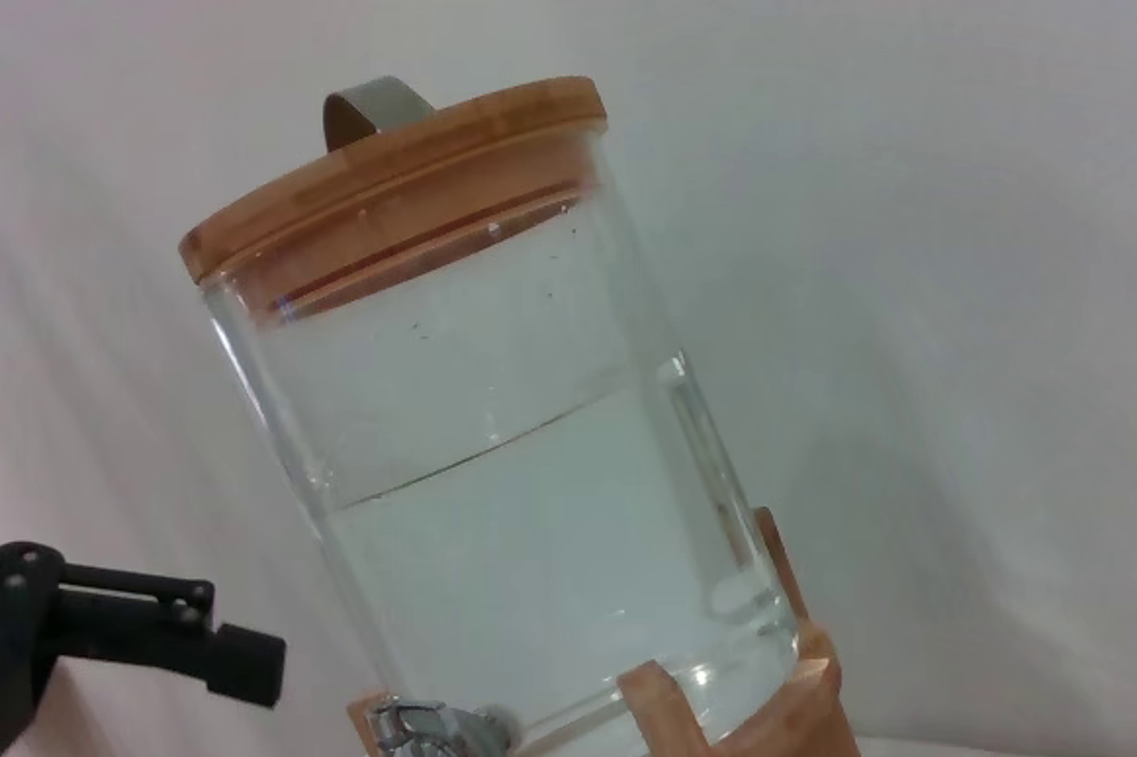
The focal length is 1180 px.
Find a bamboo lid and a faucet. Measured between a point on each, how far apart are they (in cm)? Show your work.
Bamboo lid: at (404, 200), depth ≈ 37.0 cm
Faucet: at (443, 754), depth ≈ 40.2 cm
Gap in the image plane ≈ 18.0 cm
Depth gap = 40.2 − 37.0 = 3.2 cm
Total distance = √(gap in the image plane² + depth gap²) = √(18.0² + 3.2²) = 18.3 cm
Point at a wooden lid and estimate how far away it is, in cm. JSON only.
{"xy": [347, 180], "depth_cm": 36.4}
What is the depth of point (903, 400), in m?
0.520
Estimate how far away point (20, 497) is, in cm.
149.5
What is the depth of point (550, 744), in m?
0.411
